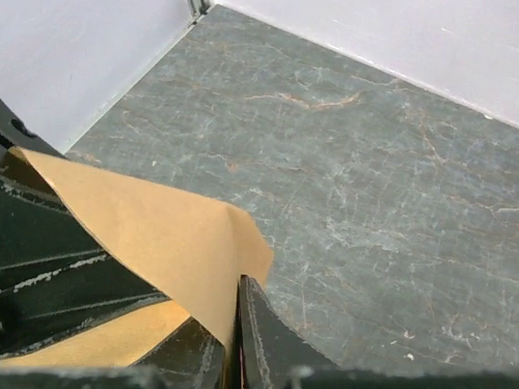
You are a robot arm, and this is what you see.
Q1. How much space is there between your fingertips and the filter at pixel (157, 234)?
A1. 1.7 in

